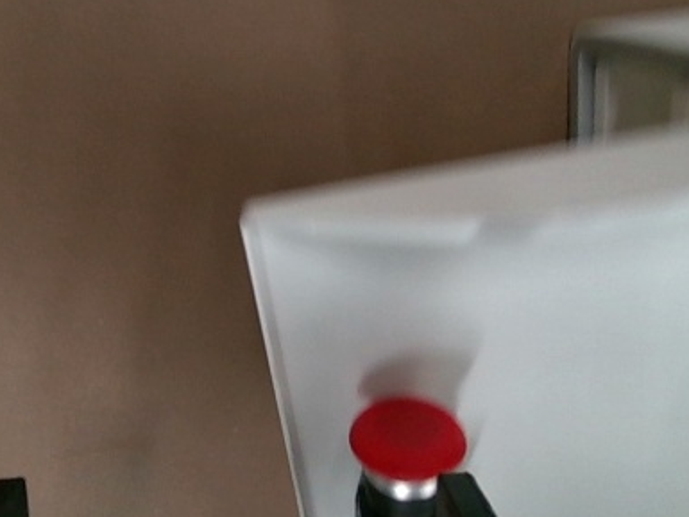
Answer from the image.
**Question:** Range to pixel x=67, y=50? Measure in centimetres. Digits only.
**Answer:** 32.4

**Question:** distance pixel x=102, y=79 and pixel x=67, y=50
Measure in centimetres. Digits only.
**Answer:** 2.1

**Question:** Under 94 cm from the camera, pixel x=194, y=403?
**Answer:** Yes

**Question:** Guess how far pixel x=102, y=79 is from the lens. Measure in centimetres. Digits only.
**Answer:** 33.2

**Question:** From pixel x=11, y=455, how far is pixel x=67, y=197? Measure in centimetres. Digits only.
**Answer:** 17.7

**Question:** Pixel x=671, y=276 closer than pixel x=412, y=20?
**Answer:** Yes

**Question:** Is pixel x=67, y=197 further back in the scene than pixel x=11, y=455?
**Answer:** No

